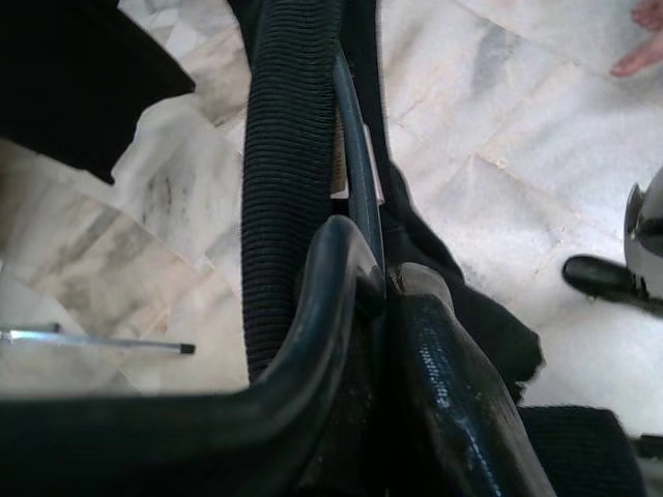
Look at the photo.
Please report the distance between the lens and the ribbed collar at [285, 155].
Somewhere near 11.4 centimeters.
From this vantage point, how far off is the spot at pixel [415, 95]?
The camera is 98.5 centimeters from the spot at pixel [415, 95].
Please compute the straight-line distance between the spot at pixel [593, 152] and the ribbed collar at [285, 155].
It's about 89.2 centimeters.
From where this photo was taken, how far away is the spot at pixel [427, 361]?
Depth: 6.5 centimeters.
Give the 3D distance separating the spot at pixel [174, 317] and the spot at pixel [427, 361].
About 106.1 centimeters, straight-line.
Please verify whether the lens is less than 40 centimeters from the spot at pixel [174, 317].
no
